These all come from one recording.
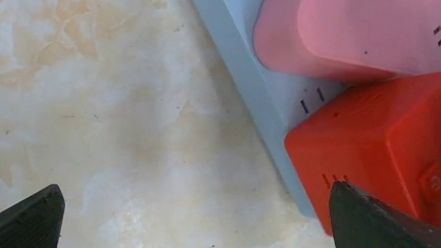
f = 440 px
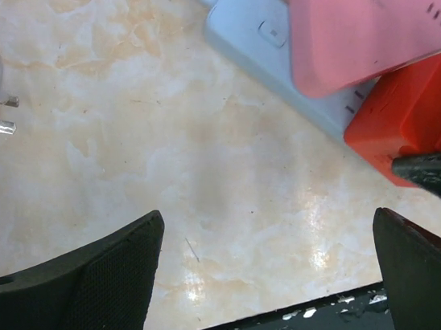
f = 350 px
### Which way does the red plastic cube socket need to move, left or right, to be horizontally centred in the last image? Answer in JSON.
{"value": "left"}

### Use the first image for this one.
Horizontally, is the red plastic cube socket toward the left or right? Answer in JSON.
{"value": "right"}

